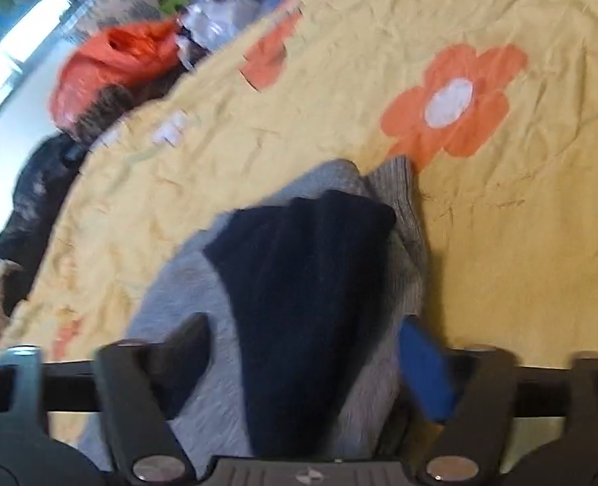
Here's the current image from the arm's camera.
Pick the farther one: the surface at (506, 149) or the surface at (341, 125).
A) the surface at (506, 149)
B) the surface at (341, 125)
B) the surface at (341, 125)
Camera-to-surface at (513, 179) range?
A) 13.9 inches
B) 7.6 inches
B) 7.6 inches
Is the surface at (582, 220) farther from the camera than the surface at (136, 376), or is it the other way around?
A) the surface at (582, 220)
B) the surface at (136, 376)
A) the surface at (582, 220)
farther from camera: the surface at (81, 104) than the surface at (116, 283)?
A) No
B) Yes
B) Yes
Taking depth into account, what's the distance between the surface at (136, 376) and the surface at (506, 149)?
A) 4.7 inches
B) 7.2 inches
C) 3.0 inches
B) 7.2 inches
